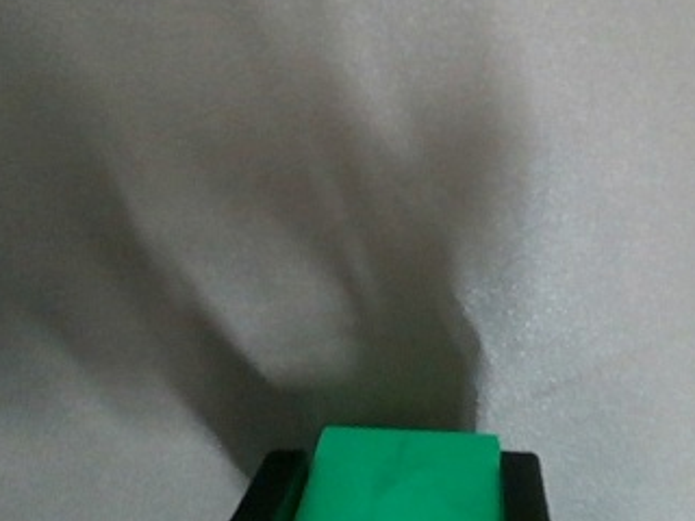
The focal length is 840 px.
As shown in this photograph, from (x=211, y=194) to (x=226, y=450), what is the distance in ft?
0.18

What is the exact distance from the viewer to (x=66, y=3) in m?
0.14

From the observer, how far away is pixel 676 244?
0.533ft

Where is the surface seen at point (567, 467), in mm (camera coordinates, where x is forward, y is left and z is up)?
(184, -49, -46)

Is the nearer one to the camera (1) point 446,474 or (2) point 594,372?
(1) point 446,474

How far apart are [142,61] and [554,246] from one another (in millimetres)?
82

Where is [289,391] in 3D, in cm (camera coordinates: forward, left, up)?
(17.1, 1.1, -2.6)

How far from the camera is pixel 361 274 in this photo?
0.16m

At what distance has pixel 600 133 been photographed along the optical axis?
0.497 feet

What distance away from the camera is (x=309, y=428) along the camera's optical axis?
6.90 inches

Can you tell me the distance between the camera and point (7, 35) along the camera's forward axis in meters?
0.14

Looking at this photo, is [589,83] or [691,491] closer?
[589,83]

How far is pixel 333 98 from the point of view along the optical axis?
14.6 centimetres

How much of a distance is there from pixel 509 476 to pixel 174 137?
0.272ft

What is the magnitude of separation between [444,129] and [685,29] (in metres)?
0.05

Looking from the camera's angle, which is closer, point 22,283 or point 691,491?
point 22,283

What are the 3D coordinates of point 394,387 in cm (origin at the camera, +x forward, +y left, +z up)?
(17.3, -1.0, -2.6)

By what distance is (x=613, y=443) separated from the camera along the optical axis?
0.18 meters

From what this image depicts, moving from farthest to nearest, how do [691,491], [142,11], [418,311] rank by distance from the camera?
1. [691,491]
2. [418,311]
3. [142,11]

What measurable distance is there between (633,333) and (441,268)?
0.04 m

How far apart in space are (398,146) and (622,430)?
0.272ft

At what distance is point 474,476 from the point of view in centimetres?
14.8

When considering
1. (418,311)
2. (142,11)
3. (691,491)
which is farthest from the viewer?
(691,491)
